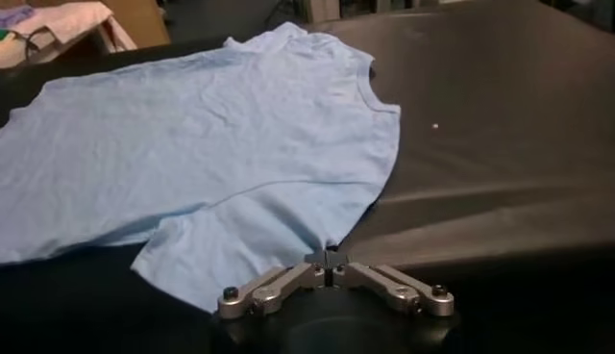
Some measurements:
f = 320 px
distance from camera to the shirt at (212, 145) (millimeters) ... 387
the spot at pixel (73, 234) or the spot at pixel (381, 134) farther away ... spot at pixel (381, 134)
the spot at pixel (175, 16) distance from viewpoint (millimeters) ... 3632
